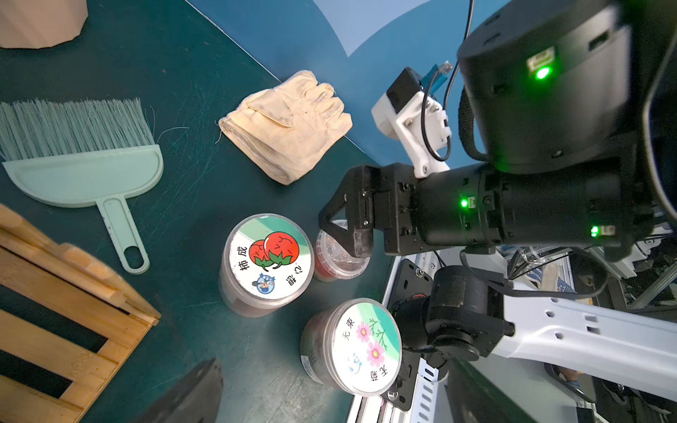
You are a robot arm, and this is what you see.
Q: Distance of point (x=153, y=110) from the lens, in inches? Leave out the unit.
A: 11.7
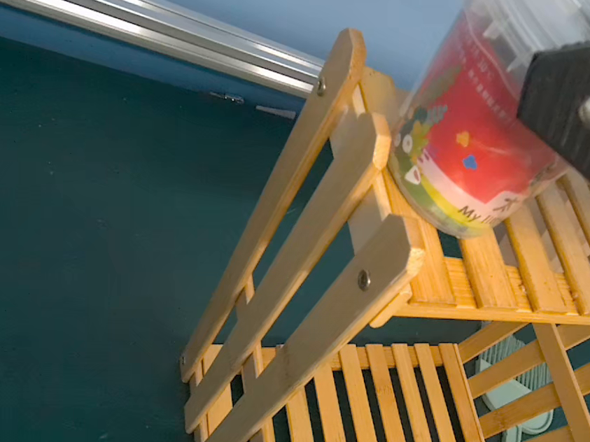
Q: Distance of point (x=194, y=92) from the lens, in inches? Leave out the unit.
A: 21.4
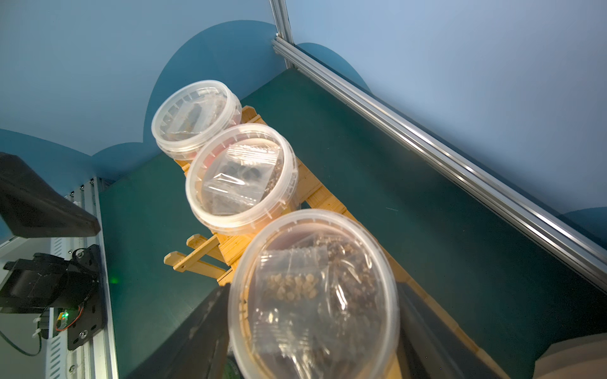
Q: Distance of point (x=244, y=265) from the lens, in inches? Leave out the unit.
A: 3.7
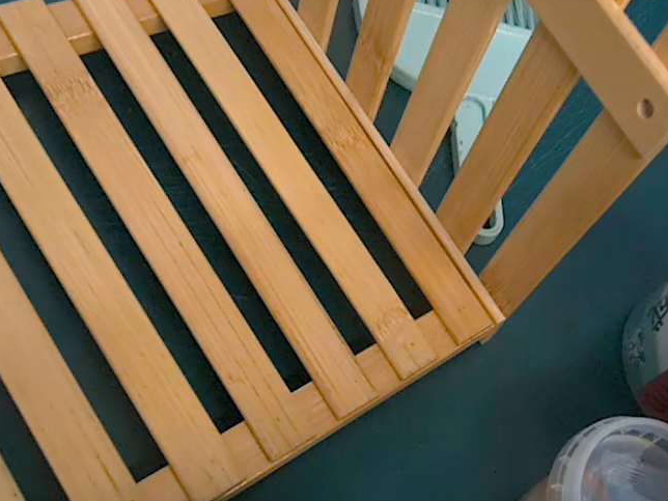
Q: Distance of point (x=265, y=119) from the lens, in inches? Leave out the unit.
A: 12.4
